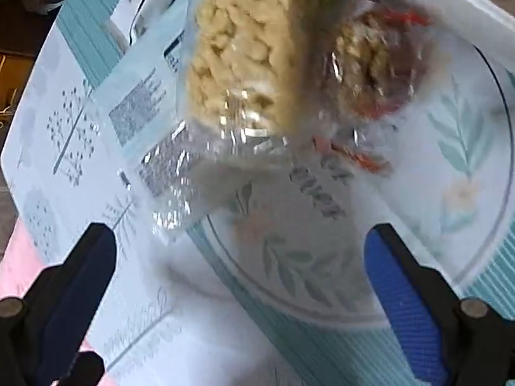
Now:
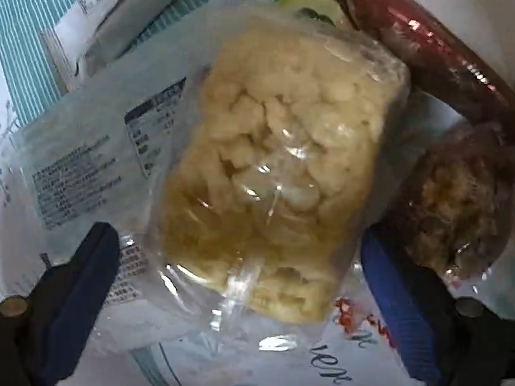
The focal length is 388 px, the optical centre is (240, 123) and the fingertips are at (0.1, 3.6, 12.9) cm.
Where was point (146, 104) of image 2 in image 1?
[175, 41]
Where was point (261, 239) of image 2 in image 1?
[241, 85]
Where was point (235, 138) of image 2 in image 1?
[216, 34]
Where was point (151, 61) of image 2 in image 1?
[175, 15]
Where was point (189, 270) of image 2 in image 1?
[206, 118]
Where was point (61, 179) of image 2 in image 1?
[129, 108]
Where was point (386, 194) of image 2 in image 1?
[324, 50]
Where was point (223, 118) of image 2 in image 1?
[209, 26]
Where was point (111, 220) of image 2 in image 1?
[164, 118]
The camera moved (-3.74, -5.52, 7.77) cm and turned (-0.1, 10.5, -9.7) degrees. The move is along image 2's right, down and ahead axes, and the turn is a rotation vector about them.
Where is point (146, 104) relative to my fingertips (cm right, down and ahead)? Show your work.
In image 1: (175, 41)
Lens distortion: small
Corrected for the turn = (175, 41) rotated by (0.1, -10.5, 9.7) degrees = (115, 20)
Parallax in y = 20 - 104 = -84 px
Pixels from centre = 20 - 123 = -103 px
Depth = (focal length × move down - pixels from centre × move ahead) / parallax = (388 × (-5.52) - (-103) × 7.77) / (-84) = (-2141.76 - (-800.31)) / (-84) = -1341.45 / (-84) = 16.0 cm
Right of the camera = (x - centre x) × depth / focal length = (146 - 240) × 16.0 / 388 = -3.9 cm
Down from the camera = (y - centre y) × depth / focal length = (104 - 123) × 16.0 / 388 = -0.8 cm
From the fingertips = (right, down, depth) - fingertips = (-3.9, -0.8, 16.0) - (0.1, 3.6, 12.9) = (-4.0, -4.4, 3.1) cm
Between the fingers? no
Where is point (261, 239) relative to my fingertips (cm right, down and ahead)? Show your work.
In image 1: (241, 85)
Lens distortion: small
Corrected for the turn = (241, 85) rotated by (0.1, -10.5, 9.7) degrees = (176, 78)
Parallax in y = 78 - 239 = -161 px
Pixels from centre = 78 - 123 = -45 px
Depth = (focal length × move down - pixels from centre × move ahead) / parallax = (388 × (-5.52) - (-45) × 7.77) / (-161) = (-2141.76 - (-349.65)) / (-161) = -1792.11 / (-161) = 11.1 cm
Right of the camera = (x - centre x) × depth / focal length = (261 - 240) × 11.1 / 388 = 0.6 cm
Down from the camera = (y - centre y) × depth / focal length = (239 - 123) × 11.1 / 388 = 3.3 cm
From the fingertips = (right, down, depth) - fingertips = (0.6, 3.3, 11.1) - (0.1, 3.6, 12.9) = (0.5, -0.3, -1.8) cm
Between the fingers? yes
